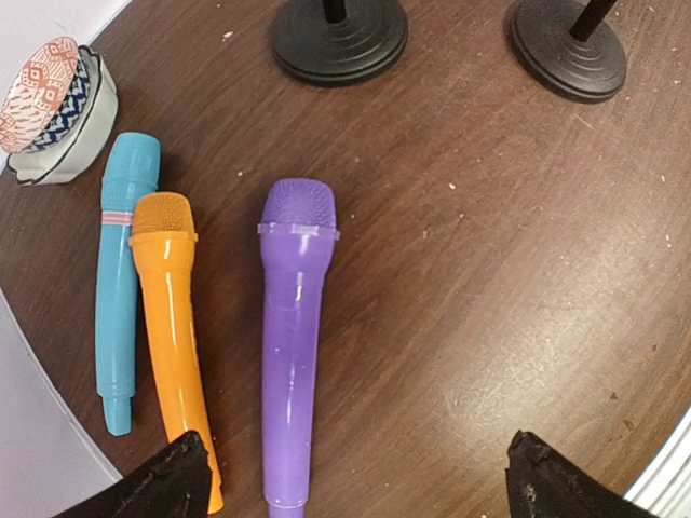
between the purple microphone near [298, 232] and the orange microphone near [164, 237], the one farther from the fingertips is the orange microphone.
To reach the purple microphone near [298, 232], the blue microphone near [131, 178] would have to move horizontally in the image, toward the right.
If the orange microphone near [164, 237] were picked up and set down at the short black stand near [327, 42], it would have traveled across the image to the right.
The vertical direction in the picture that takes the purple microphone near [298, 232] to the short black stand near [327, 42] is up.
